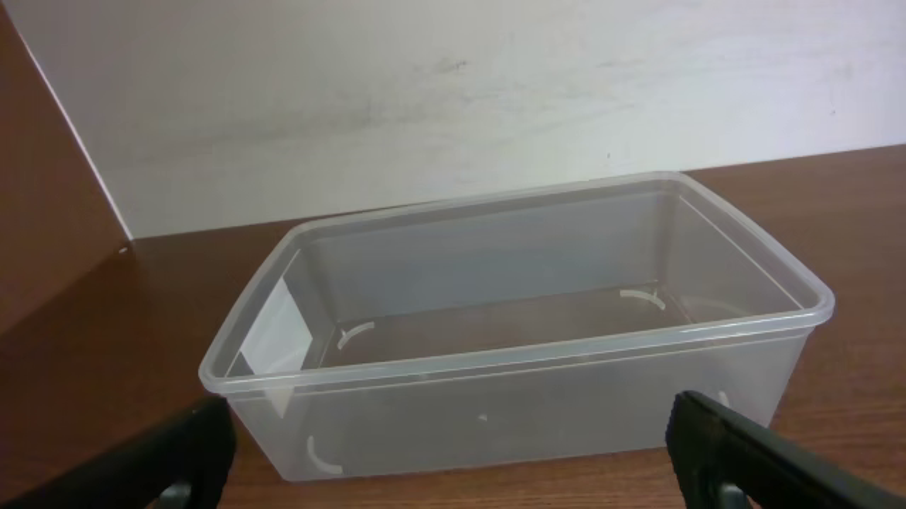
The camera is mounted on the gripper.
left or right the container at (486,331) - Right
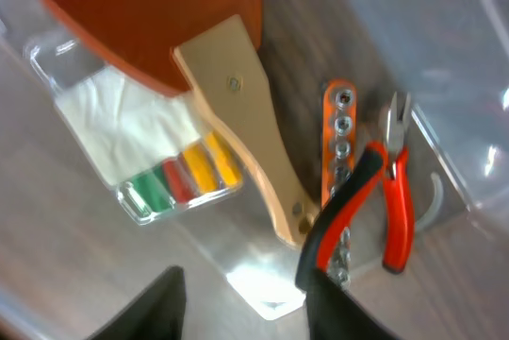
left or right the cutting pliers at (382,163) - Right
